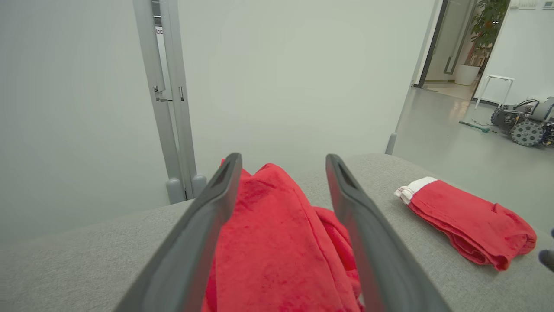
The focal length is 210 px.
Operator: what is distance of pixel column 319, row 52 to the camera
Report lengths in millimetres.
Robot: 656 mm
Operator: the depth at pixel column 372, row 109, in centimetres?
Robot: 89.0 cm
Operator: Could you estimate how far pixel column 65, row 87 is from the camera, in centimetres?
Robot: 41.6 cm
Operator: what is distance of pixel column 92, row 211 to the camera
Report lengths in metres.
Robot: 0.539 m
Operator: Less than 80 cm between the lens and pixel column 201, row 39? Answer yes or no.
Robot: Yes
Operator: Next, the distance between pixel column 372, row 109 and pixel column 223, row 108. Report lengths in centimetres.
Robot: 63.4 cm
